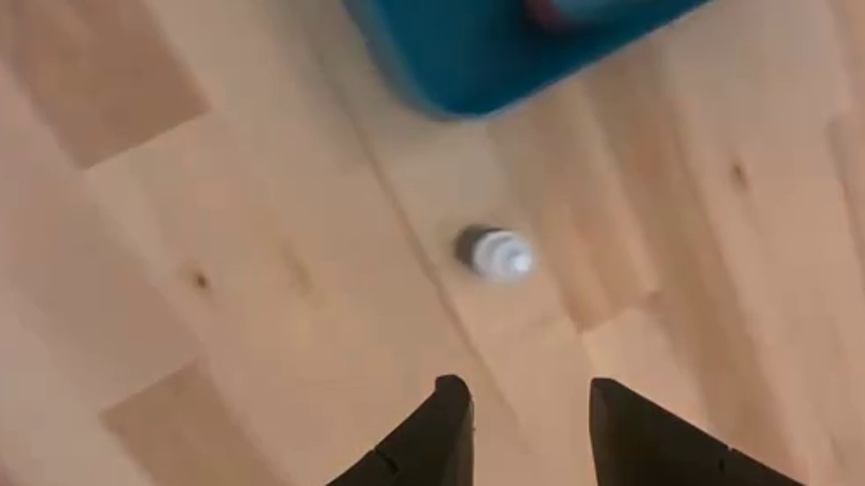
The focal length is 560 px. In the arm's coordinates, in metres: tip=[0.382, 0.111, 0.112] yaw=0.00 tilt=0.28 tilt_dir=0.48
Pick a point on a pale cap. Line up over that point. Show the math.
Pale cap: at (497, 256)
Going straight down, the gripper lands at: (427, 279)
Error right in the picture ~ 0.018 m
Error up in the picture ~ 0.015 m
Picture right, in the arm's axes = (cos(yaw), sin(yaw)) = (cos(0.00), sin(0.00)) = (1.000, 0.000)
Picture up, in the arm's axes = (-sin(yaw), cos(yaw)) = (0.000, 1.000)
Move = error right * picture right + error up * picture up = 0.018 * (1.000, 0.000) + 0.015 * (0.000, 1.000) = (0.018, 0.015) m
New position = tip + move = (0.382, 0.111) + (0.018, 0.015) = (0.400, 0.126) m
Length of the move = sqrt(0.018**2 + 0.015**2) = 0.023 m
Lined up to begin with (within 0.02 m)? 0.023 >= 0.02, so no
